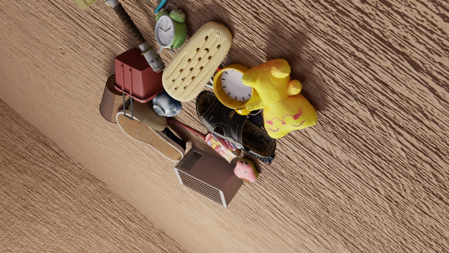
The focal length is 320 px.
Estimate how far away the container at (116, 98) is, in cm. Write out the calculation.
Edge pixels: (114, 74), (103, 117)
True span across the view ≈ 16.7 cm
Span in the image = √((114 - 103)² + (117 - 74)²) = 44 px
Depth = focal length · true span / span in the image = 320 · 16.7 / 44 = 121.5 cm
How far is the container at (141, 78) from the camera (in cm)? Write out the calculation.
Edge pixels: (139, 49), (140, 102)
True span across the view ≈ 17.2 cm
Span in the image = √((140 - 139)² + (102 - 49)²) = 53 px
Depth = focal length · true span / span in the image = 320 · 17.2 / 53 = 103.8 cm
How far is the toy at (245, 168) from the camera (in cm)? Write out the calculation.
Edge pixels: (233, 172), (257, 172)
True span across the view ≈ 8.2 cm
Span in the image = 257 - 233 = 24 px
Depth = focal length · true span / span in the image = 320 · 8.2 / 24 = 109.3 cm
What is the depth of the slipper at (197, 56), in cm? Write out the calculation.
Edge pixels: (224, 25), (170, 95)
True span across the view ≈ 22.9 cm
Span in the image = √((224 - 170)² + (95 - 25)²) = 88 px
Depth = focal length · true span / span in the image = 320 · 22.9 / 88 = 83.3 cm
